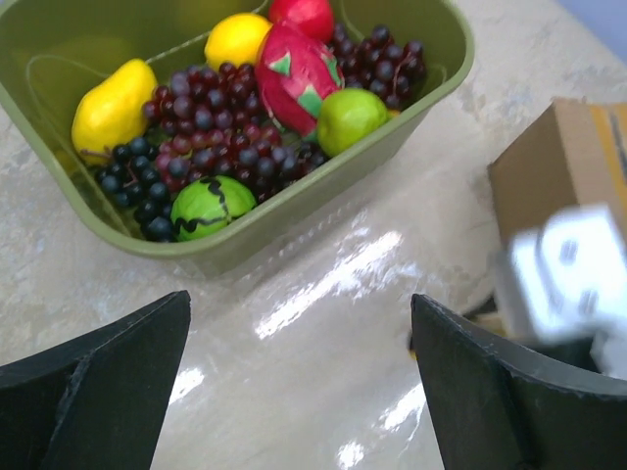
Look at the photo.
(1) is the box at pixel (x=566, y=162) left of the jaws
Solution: No
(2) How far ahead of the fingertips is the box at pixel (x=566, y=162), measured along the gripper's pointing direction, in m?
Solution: The box at pixel (x=566, y=162): 0.214 m.
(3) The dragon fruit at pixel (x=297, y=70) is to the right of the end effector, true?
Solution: No
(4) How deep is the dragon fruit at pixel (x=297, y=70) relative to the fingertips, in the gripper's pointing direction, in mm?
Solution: 305 mm forward.
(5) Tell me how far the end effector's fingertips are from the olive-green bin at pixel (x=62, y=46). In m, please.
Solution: About 0.371 m.
